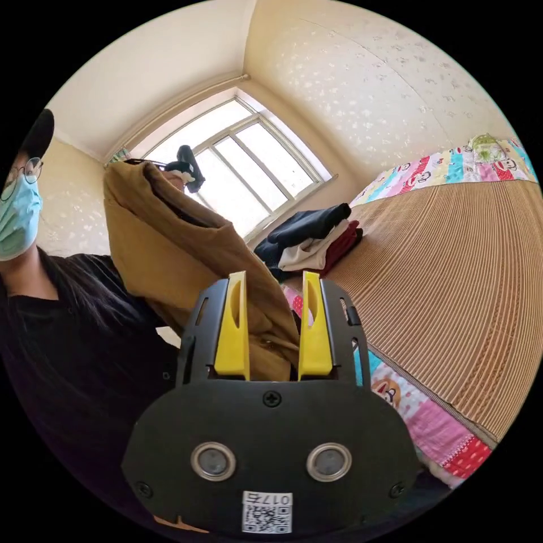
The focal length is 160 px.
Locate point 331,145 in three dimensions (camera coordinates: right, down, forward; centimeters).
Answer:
(82.6, -179.4, 163.1)

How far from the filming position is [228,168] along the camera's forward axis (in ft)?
5.777

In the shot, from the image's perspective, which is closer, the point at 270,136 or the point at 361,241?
the point at 361,241

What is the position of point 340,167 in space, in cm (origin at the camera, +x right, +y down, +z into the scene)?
(96.0, -150.4, 174.1)

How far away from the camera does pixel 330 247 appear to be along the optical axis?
69.0cm

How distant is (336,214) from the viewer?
61.4cm

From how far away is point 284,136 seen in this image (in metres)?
1.725

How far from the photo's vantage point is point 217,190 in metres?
1.807

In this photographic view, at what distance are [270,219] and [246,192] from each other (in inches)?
19.09

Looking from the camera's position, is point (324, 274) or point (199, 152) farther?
point (199, 152)

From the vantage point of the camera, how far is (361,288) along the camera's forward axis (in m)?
0.468

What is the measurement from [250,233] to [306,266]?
1398 mm

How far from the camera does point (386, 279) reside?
1.368 ft

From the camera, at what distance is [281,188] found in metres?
1.911

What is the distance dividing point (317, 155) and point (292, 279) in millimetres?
1885

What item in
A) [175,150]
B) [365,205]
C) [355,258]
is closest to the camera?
[355,258]

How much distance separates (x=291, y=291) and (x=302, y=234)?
302mm

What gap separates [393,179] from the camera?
1005mm

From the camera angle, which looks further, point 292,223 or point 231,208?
point 231,208

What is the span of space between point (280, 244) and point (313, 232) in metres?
0.210

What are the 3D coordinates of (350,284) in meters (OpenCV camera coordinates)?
(0.282, 0.028, 0.518)

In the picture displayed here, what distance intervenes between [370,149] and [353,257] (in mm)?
1703

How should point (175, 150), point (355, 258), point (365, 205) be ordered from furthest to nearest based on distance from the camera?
point (175, 150) → point (365, 205) → point (355, 258)
